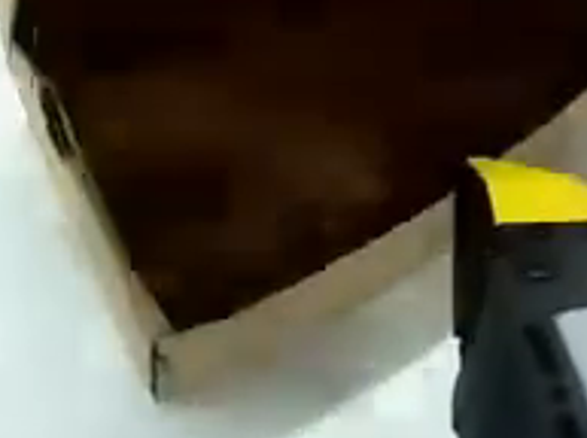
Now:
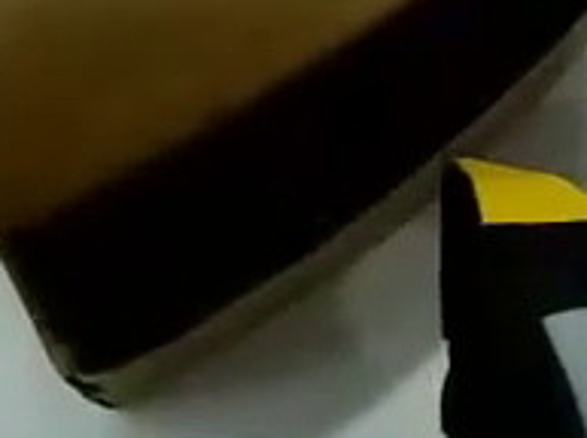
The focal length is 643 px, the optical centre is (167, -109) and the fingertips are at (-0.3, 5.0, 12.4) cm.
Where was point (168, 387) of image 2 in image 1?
[201, 387]
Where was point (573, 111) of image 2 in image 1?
out of view
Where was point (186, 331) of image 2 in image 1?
[222, 318]
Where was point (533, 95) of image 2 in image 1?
[567, 141]
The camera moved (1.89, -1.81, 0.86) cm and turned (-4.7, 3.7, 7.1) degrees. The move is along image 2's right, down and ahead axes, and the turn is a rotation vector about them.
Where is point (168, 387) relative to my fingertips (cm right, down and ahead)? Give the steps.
Same point in image 1: (201, 387)
Lens distortion: significant, but it mostly cancels in the depth
Without the rotation = (201, 387) rotated by (4.7, -3.7, -7.1) degrees = (213, 301)
Parallax in y = 301 - 387 = -86 px
Pixels from centre = 301 - (-109) = 410 px
Depth = (focal length * move down - pixels from centre * move ahead) / parallax = (643 * (-1.81) - 410 * 0.86) / (-86) = (-1163.83 - 352.6) / (-86) = -1516.43 / (-86) = 17.6 cm
Right of the camera: about 0.0 cm
Down from the camera: about 17.4 cm
Offset = (right, down, depth) - fingertips = (0.0, 17.4, 17.6) - (-0.3, 5.0, 12.4) = (0.3, 12.4, 5.2) cm
Between the fingers? no
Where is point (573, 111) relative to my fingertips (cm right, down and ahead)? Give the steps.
Same point in image 1: out of view, so can't triangulate
Depth: about 26.2 cm
Right of the camera: about 20.3 cm
Down from the camera: about 11.0 cm
Offset = (right, down, depth) - fingertips = (20.3, 11.0, 26.2) - (-0.3, 5.0, 12.4) = (20.6, 6.0, 13.8) cm
Between the fingers? no
